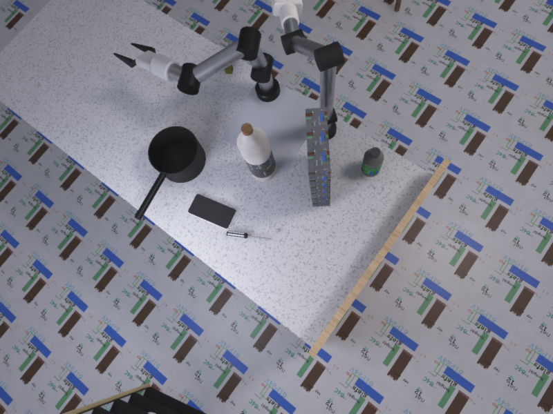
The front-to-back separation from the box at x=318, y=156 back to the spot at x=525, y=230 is 84 centimeters.
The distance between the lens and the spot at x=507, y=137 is 199 centimeters.
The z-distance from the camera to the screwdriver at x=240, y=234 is 130 centimeters.
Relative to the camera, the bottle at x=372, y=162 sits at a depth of 122 centimeters.
